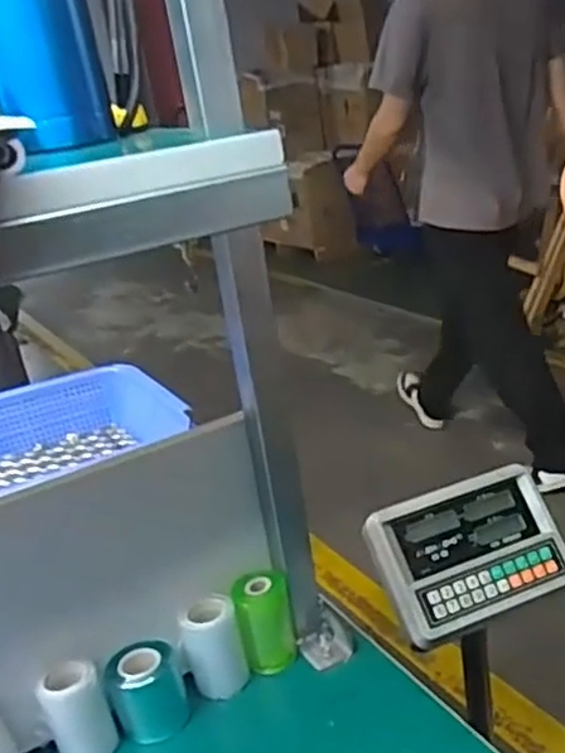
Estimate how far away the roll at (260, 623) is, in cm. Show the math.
Edges: (253, 572), (279, 673)
Real span ≈ 9.7 cm
Apparent span = √((279 − 253)² + (673 − 572)²) = 104 px
Focal length ≈ 800 px
Distance = focal length × real span / apparent span = 800 × 9.7 / 104 = 74.6 cm
